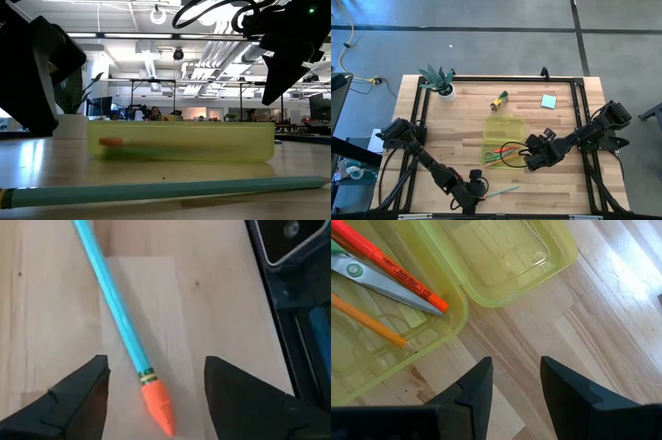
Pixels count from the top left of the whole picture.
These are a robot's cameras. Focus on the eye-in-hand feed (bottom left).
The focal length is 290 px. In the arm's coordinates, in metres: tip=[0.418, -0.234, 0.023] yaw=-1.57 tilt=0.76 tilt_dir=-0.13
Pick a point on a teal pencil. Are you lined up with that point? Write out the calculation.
Teal pencil: at (101, 272)
Spot straight below the gripper: (149, 385)
Error right in the picture ≈ -0.025 m
Error up in the picture ≈ 0.058 m
Picture right, in the arm's axes = (cos(yaw), sin(yaw)) = (cos(-1.57), sin(-1.57)) = (0.001, -1.000)
Picture up, in the arm's axes = (-sin(yaw), cos(yaw)) = (1.000, 0.001)
Move = error right × picture right + error up × picture up = -0.025 × (0.001, -1.000) + 0.058 × (1.000, 0.001) = (0.058, 0.025) m
Target = tip + move = (0.418, -0.234) + (0.058, 0.025) = (0.476, -0.209) m
Length of the move = √(0.058² + 0.025²) = 0.063 m
Lined up (within 0.02 m)? 0.063 ≥ 0.02, so no
